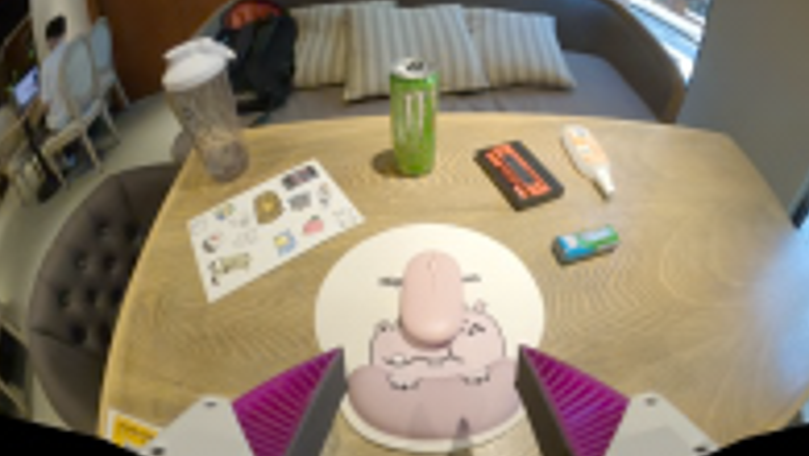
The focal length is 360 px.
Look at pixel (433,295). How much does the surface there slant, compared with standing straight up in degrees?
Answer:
86
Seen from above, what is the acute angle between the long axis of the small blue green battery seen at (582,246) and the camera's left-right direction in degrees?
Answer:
13
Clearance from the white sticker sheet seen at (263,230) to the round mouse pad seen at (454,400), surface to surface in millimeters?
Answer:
36
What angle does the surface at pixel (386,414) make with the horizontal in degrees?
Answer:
17
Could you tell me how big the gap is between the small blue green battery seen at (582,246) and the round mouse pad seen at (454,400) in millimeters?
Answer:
36
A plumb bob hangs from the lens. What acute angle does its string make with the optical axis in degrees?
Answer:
41
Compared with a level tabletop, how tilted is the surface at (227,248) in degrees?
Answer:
1
